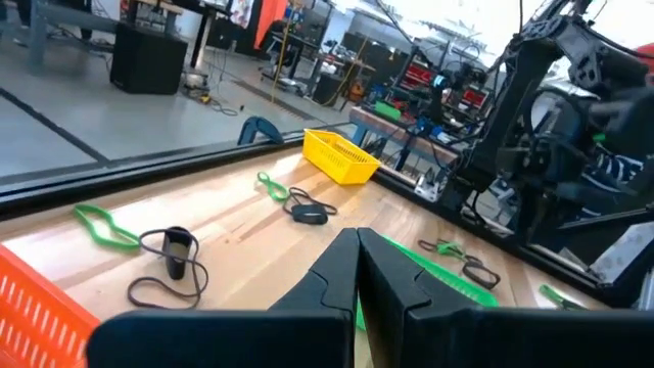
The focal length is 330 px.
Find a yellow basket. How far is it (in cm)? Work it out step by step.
Position in the image: (343, 162)
Endpoints: (304, 135), (368, 178)
Size in the image = sqrt((368 - 304)**2 + (178 - 135)**2) = 77 px
Actual size ~ 16.2 cm
Depth = focal length * actual size / size in the image = 330 * 16.2 / 77 = 69.4 cm
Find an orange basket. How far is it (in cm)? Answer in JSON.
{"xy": [48, 325], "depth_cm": 18.0}
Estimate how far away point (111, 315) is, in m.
0.240
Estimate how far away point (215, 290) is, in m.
0.300
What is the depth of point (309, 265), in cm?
39.1
